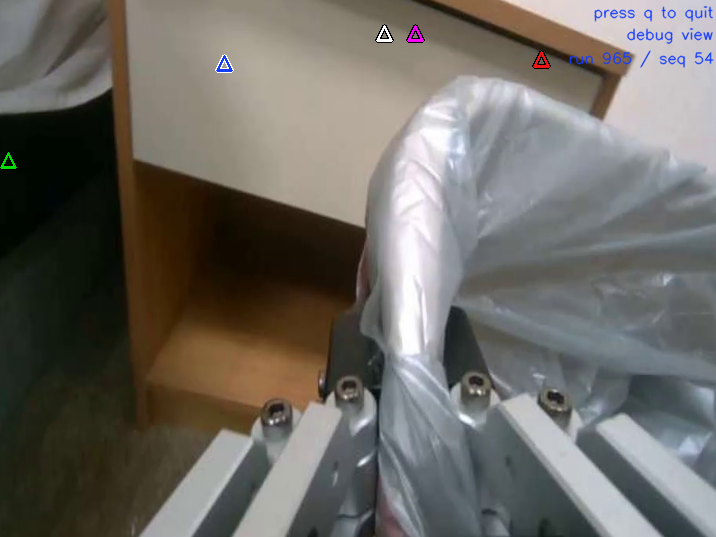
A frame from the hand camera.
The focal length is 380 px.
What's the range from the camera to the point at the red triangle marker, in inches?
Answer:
I'd estimate 11.7 inches.
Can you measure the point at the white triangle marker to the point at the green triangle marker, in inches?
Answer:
About 12.9 inches.
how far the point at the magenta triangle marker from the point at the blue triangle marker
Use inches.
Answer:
The distance is about 6.0 inches.
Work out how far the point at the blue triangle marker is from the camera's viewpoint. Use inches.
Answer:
The depth is 12.1 inches.
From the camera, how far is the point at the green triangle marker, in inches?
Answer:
It's roughly 12.9 inches from the lens.
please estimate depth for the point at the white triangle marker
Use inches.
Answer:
About 11.5 inches.
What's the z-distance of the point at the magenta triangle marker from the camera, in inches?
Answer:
Maybe 11.5 inches.
